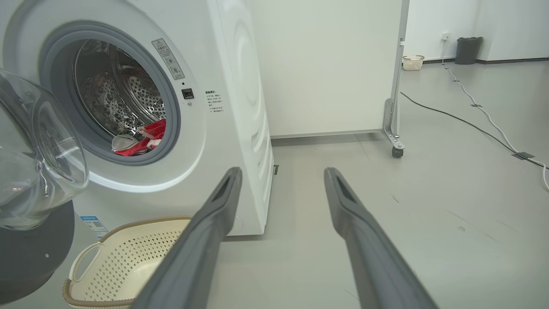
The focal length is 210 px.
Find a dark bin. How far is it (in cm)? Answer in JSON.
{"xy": [468, 43], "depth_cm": 218.6}
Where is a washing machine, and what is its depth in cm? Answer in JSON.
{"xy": [176, 73], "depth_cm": 41.8}
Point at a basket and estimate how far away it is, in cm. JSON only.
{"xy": [134, 247], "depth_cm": 60.2}
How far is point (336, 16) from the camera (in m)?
0.79
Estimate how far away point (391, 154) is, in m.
0.97
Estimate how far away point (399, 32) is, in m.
0.81
